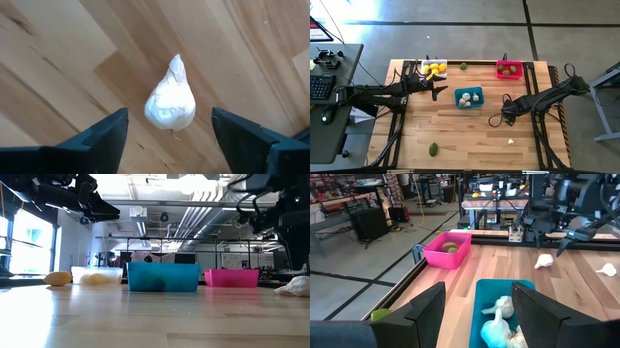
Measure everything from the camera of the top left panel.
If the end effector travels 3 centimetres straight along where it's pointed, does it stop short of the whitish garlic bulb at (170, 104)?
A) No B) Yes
A) No
